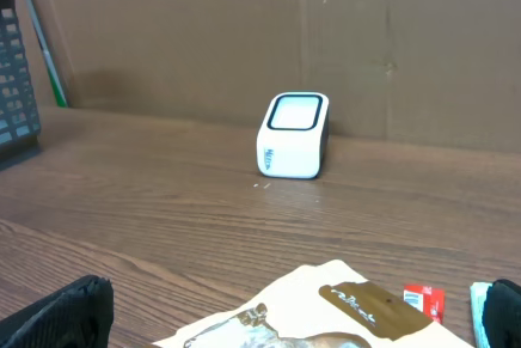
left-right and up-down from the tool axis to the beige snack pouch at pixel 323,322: Right 1.6 cm, down 15.8 cm
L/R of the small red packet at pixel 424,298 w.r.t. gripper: Right
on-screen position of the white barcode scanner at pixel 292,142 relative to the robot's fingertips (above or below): Above
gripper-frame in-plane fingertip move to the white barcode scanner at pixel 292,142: Left 1.4 cm, down 13.2 cm
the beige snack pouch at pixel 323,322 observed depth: 28.4 cm
